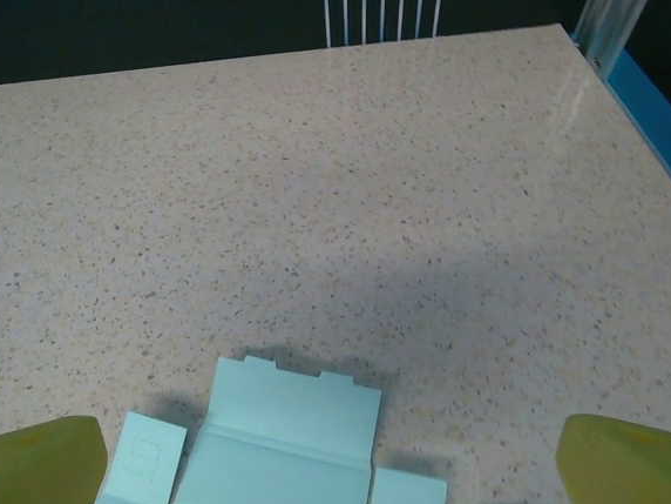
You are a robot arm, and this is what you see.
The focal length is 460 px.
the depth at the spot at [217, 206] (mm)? 363 millimetres.
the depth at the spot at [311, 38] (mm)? 477 millimetres.
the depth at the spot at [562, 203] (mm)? 349 millimetres.
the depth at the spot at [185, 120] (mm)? 427 millimetres.
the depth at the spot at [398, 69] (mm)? 457 millimetres.
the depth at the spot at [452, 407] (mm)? 263 millimetres.
